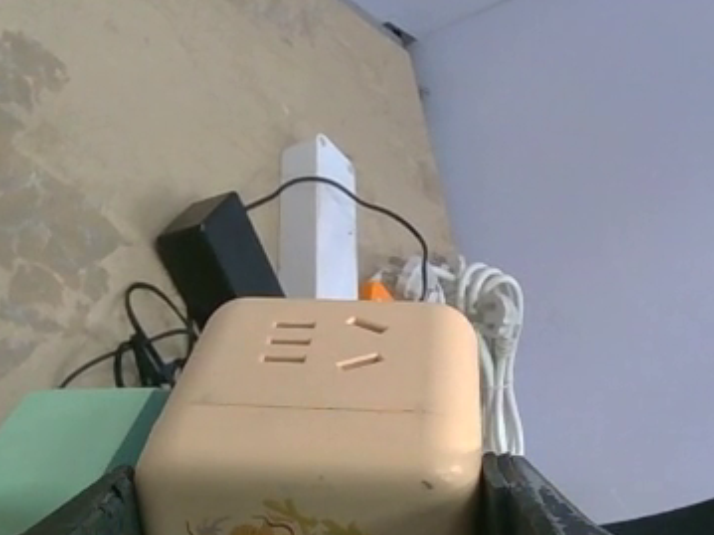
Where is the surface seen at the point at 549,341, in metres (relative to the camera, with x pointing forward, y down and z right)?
(0.862, 0.075, 0.196)

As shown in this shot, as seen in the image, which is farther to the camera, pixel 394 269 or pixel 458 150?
pixel 458 150

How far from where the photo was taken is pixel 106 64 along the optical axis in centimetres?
45.9

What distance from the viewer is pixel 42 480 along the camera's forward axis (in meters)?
0.139

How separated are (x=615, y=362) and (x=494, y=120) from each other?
28.5cm

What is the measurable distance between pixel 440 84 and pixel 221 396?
850 millimetres

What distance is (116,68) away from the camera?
1.524 feet

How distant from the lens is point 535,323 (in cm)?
87.2

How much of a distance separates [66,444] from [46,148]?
0.932 ft

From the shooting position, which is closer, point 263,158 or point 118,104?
point 118,104

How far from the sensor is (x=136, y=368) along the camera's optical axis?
1.331 feet

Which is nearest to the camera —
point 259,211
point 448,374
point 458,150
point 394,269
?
point 448,374

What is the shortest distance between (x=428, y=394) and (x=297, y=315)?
0.035m

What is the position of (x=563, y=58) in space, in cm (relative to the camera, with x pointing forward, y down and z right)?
(88.9, -21.2, 21.2)

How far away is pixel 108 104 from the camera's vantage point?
1.480ft

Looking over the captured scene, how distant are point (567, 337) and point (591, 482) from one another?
0.477ft

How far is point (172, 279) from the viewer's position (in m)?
0.451

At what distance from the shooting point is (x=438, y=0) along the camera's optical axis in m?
0.898

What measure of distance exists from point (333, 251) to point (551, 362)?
38.4 cm

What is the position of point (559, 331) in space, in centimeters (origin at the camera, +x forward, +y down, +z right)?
(85.8, 6.5, 20.5)

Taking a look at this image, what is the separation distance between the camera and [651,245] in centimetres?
82.5

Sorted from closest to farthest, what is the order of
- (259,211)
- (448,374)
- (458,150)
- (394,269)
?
1. (448,374)
2. (259,211)
3. (394,269)
4. (458,150)

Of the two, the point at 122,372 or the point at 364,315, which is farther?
the point at 122,372
